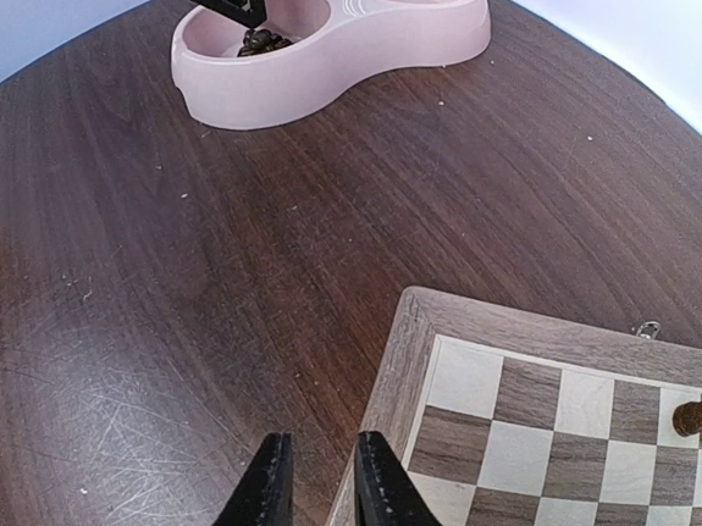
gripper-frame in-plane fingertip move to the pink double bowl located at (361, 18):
3 cm to the right and 12 cm up
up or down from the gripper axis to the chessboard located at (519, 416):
Down
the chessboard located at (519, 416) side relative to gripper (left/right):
Right
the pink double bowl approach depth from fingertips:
27 cm
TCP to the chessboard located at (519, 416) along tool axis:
5 cm
